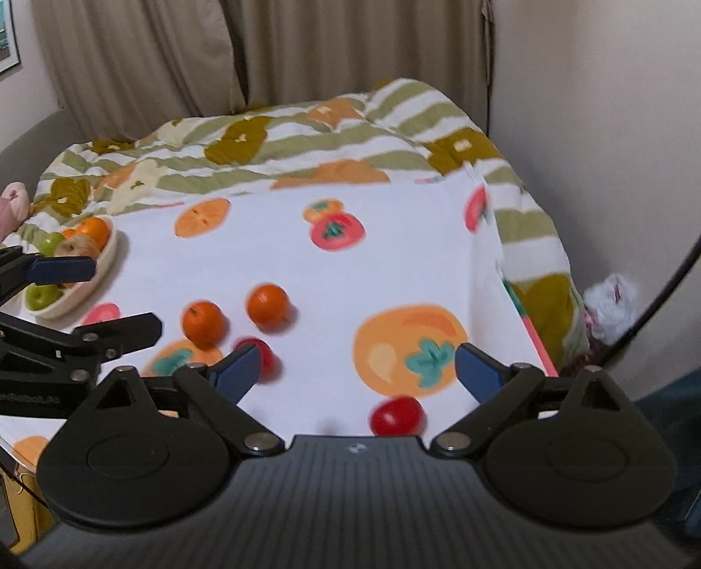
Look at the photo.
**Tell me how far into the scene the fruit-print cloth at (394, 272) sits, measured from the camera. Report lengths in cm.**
30.0

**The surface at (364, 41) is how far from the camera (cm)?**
109.1

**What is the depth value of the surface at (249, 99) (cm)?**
118.6

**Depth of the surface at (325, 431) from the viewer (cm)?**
20.2

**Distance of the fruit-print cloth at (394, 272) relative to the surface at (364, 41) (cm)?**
121.4

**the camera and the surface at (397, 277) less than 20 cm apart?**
no

